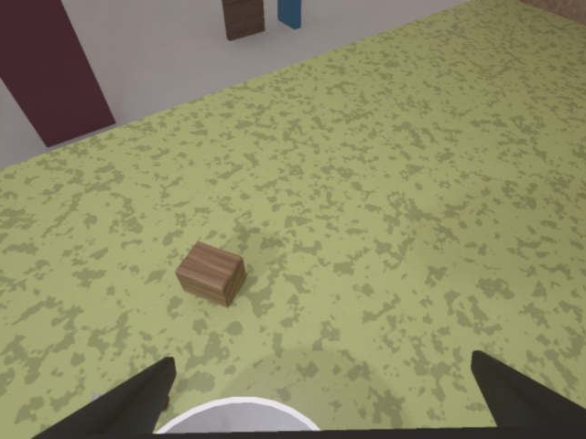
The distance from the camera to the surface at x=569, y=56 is 56 cm.
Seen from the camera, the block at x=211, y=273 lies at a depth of 26 cm.
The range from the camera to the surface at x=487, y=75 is 51 cm.
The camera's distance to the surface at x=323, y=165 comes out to 38 cm.
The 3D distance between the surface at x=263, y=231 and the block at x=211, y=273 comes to 8 cm.
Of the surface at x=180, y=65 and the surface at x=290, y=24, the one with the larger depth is the surface at x=290, y=24.
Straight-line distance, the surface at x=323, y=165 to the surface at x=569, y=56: 51 cm.
